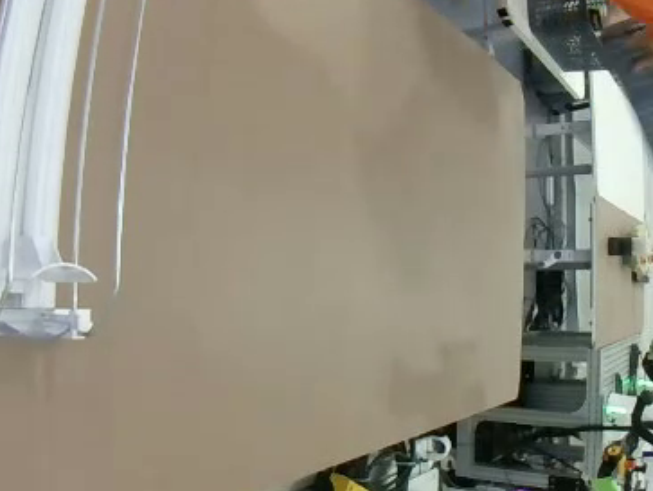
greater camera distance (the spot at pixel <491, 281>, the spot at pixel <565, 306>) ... The spot at pixel <565, 306>.
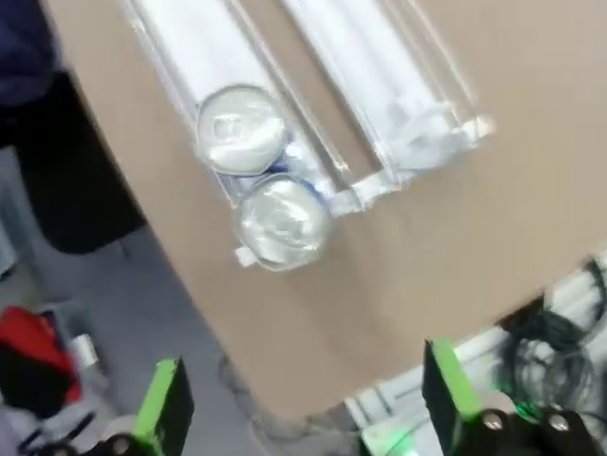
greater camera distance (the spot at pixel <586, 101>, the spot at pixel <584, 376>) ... The spot at pixel <584, 376>.
